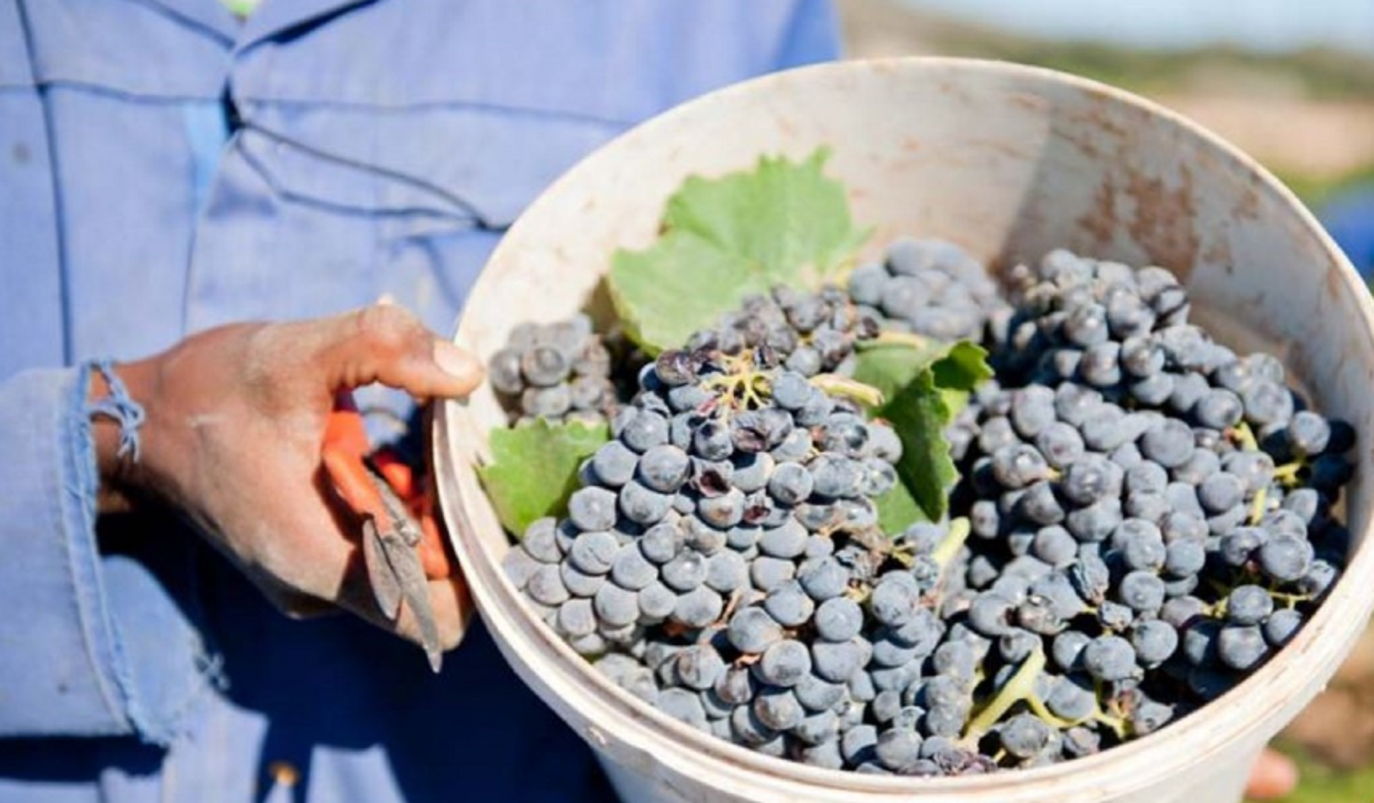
What's the z-distance of point (888,296) from the camera? Report lengths in cm. Leave out the unit.
98.3

Would you say the green grape leaf at (734,248) sits under 60cm away from the camera? (yes/no)
no

From the viewpoint of this shot, is the pruning shears at (388,522) under 47cm away? (yes/no)
no

Distance between the green grape leaf at (734,248) and the pruning shears at (388,522) please
Report lengths in cm. Leave out the unit.
18.7

